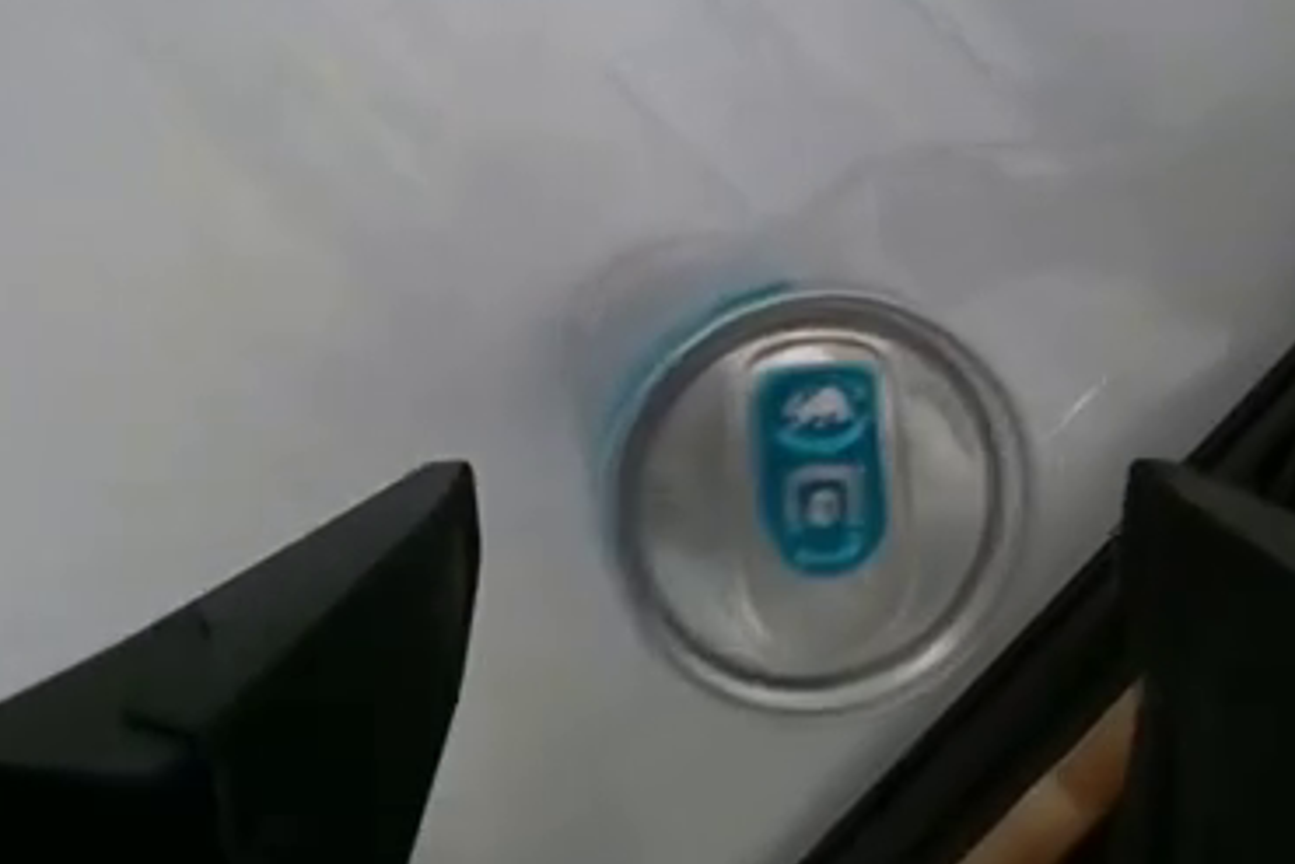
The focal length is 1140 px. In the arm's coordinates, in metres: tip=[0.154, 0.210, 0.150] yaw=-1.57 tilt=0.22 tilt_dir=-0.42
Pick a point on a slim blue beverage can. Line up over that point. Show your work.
Slim blue beverage can: at (813, 501)
Spot straight below the gripper: (776, 440)
Gap right in the image ≈ 0.005 m
Gap up in the image ≈ -0.007 m
Image right, in the arm's axes = (cos(yaw), sin(yaw)) = (cos(-1.57), sin(-1.57)) = (0.001, -1.000)
Image up, in the arm's axes = (-sin(yaw), cos(yaw)) = (1.000, 0.001)
Move = gap right × image right + gap up × image up = 0.005 × (0.001, -1.000) + (-0.007) × (1.000, 0.001) = (-0.007, -0.005) m
New position = tip + move = (0.154, 0.210) + (-0.007, -0.005) = (0.147, 0.205) m
Distance to move = √((-0.007)² + (-0.005)²) = 0.009 m
Already lined up (within 0.02 m)? 0.009 < 0.02, so yes
